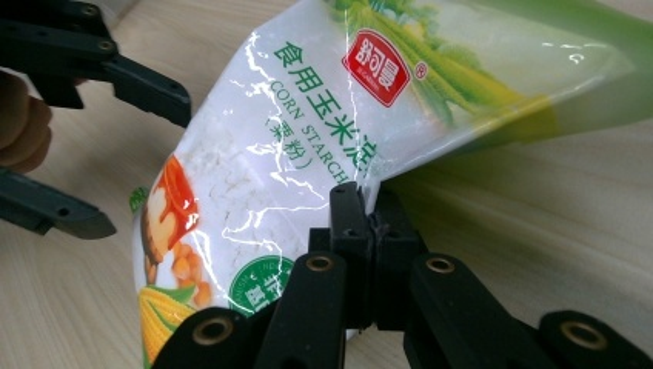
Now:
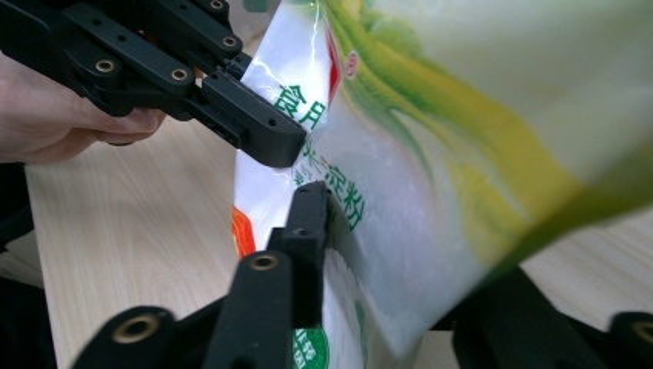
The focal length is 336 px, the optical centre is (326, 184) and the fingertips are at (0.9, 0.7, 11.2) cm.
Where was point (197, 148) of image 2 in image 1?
[88, 143]
